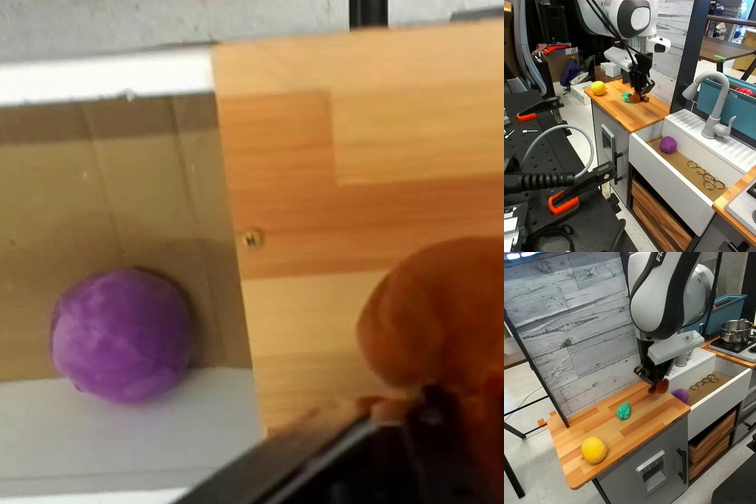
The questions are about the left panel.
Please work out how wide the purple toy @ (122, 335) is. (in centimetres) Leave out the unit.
7

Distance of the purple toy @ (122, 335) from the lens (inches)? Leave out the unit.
12

